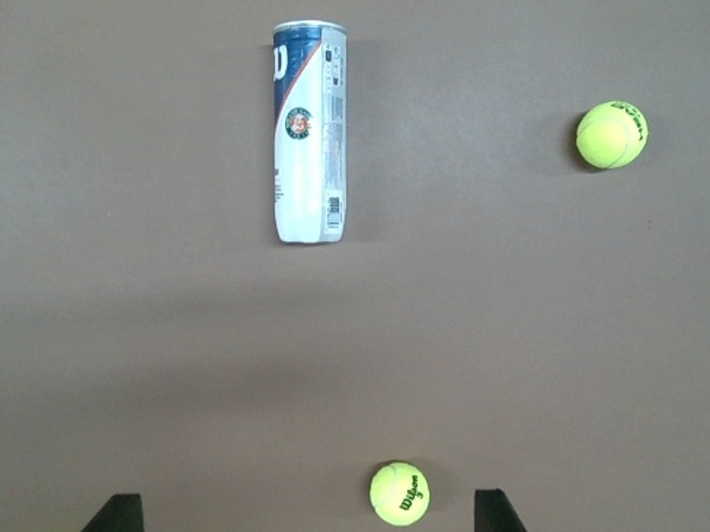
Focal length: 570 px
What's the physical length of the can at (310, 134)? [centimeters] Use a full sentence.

From one end to the other, the can at (310, 134) is roughly 21.2 cm.

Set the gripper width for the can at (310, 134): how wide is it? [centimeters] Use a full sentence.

Measured across, the can at (310, 134) comes to 7.0 cm.

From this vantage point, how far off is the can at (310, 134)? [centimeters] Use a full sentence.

From the viewpoint of this photo, the can at (310, 134) is 54.5 cm away.

